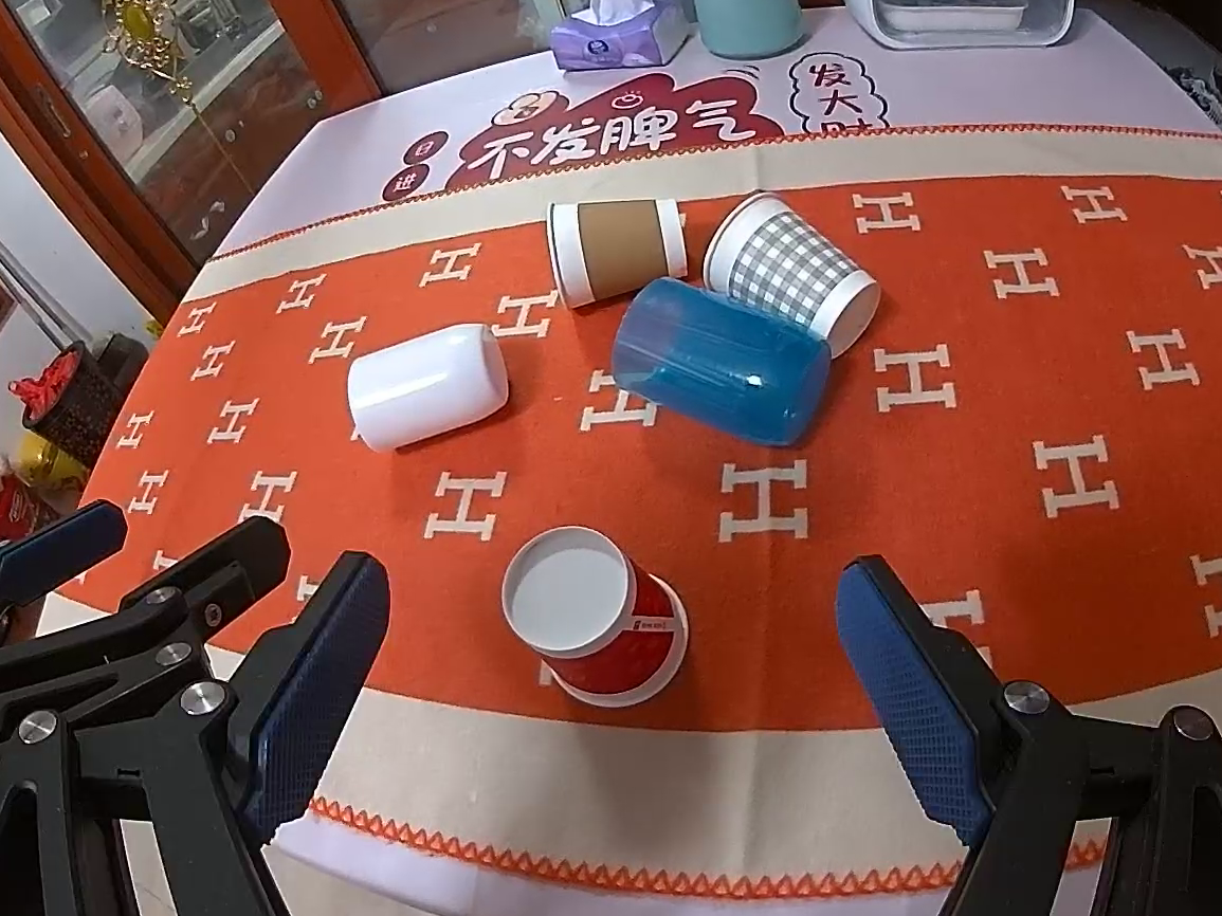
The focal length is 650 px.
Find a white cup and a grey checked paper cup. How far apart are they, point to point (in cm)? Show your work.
White cup: at (434, 383), depth: about 38.4 cm
Grey checked paper cup: at (769, 259), depth: about 35.1 cm
Offset across the image: about 20.8 cm
Depth offset = 38.4 - 35.1 = 3.3 cm
Distance = sqrt(offset across the image^2 + depth offset^2) = sqrt(20.8^2 + 3.3^2) = 21.1 cm
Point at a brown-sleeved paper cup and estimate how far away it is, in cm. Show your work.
Pixel: (611, 250)
Opposite edges: (552, 257), (683, 243)
Span in pixels = sqrt((683 - 552)^2 + (257 - 243)^2) = 132 px
Physical span: about 8.5 cm
Depth = focal length * physical span / span in pixels = 650 * 8.5 / 132 = 41.9 cm
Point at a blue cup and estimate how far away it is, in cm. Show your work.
Pixel: (740, 369)
Opposite edges: (622, 323), (819, 401)
Span in pixels = sqrt((819 - 622)^2 + (401 - 323)^2) = 212 px
Physical span: about 11.2 cm
Depth = focal length * physical span / span in pixels = 650 * 11.2 / 212 = 34.3 cm
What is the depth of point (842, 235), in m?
0.430
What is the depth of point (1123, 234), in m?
0.358
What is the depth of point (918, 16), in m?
0.536
